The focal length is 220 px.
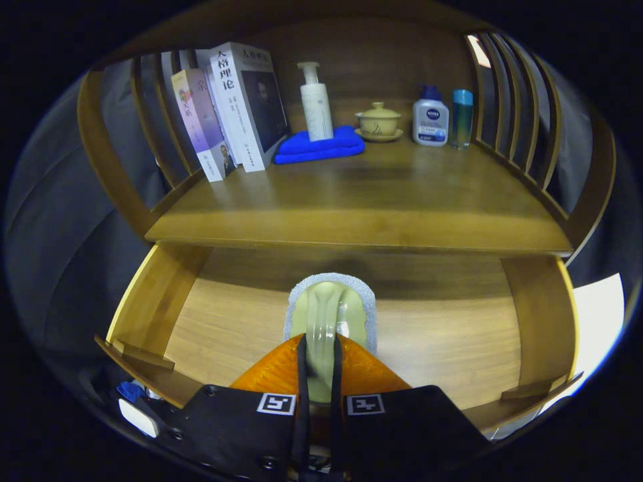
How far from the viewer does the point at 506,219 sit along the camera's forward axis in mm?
165

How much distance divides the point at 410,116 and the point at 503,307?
16.69 inches

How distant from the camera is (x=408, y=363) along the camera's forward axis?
187 millimetres

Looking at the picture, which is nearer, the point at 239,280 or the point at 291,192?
the point at 291,192

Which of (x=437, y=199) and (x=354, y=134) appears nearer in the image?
(x=437, y=199)

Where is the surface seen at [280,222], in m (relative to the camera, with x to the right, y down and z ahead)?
(-0.039, -0.020, 0.207)

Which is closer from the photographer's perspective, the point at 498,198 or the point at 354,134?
the point at 498,198

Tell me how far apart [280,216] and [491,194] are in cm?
24.6

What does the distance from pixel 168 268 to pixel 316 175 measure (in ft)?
0.832

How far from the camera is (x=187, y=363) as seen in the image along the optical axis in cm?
20.5

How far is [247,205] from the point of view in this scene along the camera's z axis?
0.240 metres

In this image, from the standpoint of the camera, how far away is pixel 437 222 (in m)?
0.176

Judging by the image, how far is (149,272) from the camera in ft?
0.723

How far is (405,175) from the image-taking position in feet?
0.809

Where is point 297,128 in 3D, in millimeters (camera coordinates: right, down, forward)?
(-51, -275, 406)

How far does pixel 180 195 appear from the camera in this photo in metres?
0.298

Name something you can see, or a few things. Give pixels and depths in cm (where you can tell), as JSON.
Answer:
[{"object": "scrubbing brush", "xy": [330, 311]}, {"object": "white lotion bottle", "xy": [431, 120], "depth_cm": 28.0}, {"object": "back stand leaning books", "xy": [233, 107], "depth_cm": 22.7}, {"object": "white pump bottle", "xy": [315, 100], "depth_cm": 28.0}, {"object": "teal tube", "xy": [462, 116], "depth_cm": 25.5}, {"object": "countertop", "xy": [360, 195], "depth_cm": 22.3}]

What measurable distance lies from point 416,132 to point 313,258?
30.3cm
